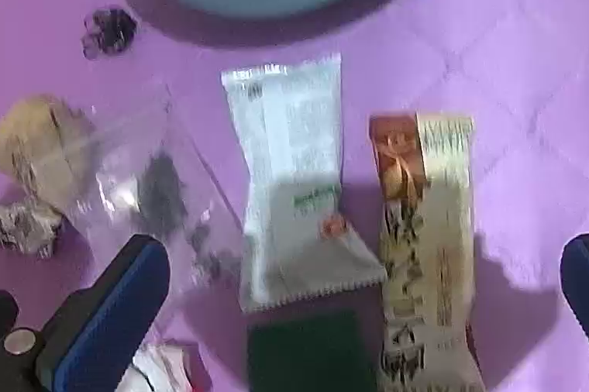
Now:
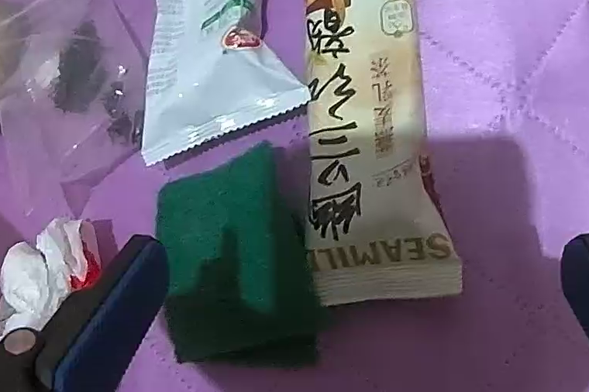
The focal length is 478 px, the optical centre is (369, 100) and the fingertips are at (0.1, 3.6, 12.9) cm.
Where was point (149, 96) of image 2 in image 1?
[247, 257]
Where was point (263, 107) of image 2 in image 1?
[348, 280]
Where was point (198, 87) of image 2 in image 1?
[294, 259]
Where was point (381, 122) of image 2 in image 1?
[442, 301]
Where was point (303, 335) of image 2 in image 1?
out of view
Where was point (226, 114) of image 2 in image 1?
[316, 282]
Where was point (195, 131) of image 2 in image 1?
[287, 291]
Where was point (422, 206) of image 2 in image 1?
[467, 363]
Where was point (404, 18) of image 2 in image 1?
[465, 216]
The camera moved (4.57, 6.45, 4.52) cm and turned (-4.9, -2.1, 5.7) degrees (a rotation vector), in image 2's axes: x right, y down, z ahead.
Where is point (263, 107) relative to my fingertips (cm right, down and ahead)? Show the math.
Match in image 1: (348, 280)
Lens distortion: too large to triangulate
Depth ~ 17.9 cm
Right of the camera = (x - centre x) * depth / focal length = (263 - 369) * 17.9 / 478 = -4.0 cm
Down from the camera = (y - centre y) * depth / focal length = (107 - 100) * 17.9 / 478 = 0.3 cm
From the fingertips = (right, down, depth) - fingertips = (-4.0, 0.3, 17.9) - (0.1, 3.6, 12.9) = (-4.1, -3.3, 5.0) cm
If I closed now, would that point be between the fingertips? no
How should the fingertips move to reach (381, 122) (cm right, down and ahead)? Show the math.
Match in image 1: (442, 301)
Lens distortion: too large to triangulate
Depth ~ 16.8 cm
Right of the camera = (x - centre x) * depth / focal length = (381 - 369) * 16.8 / 478 = 0.4 cm
Down from the camera = (y - centre y) * depth / focal length = (122 - 100) * 16.8 / 478 = 0.8 cm
From the fingertips = (right, down, depth) - fingertips = (0.4, 0.8, 16.8) - (0.1, 3.6, 12.9) = (0.3, -2.8, 3.9) cm
If I closed now, would that point be between the fingertips? no
